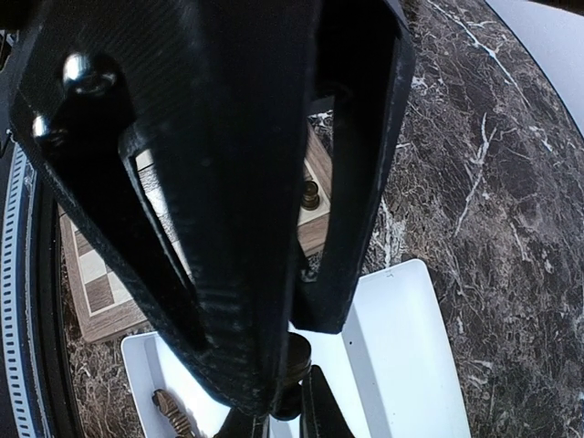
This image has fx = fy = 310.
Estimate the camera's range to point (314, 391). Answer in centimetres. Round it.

approx. 7 centimetres

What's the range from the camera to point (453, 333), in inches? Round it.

approx. 10 inches

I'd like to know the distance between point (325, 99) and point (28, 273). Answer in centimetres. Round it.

approx. 41 centimetres

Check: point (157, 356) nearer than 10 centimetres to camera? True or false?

false

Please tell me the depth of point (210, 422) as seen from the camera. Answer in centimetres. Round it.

approx. 24 centimetres

